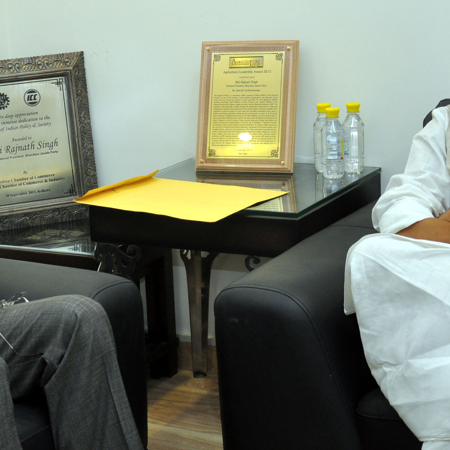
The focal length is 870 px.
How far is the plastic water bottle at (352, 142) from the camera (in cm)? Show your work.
Edge pixels: (353, 102), (354, 173)
Physical size ≈ 19.9 cm
Size in the image = √((354 − 353)² + (173 − 102)²) = 71 px
Depth = focal length × physical size / size in the image = 870 × 19.9 / 71 = 243.8 cm
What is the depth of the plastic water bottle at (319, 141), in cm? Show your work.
Edge pixels: (323, 102), (315, 169)
Physical size ≈ 19.2 cm
Size in the image = √((323 − 315)² + (169 − 102)²) = 67 px
Depth = focal length × physical size / size in the image = 870 × 19.2 / 67 = 249.3 cm
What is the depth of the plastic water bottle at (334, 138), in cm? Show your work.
Edge pixels: (333, 107), (333, 179)
Physical size ≈ 19.6 cm
Size in the image = 179 − 107 = 72 px
Depth = focal length × physical size / size in the image = 870 × 19.6 / 72 = 236.8 cm
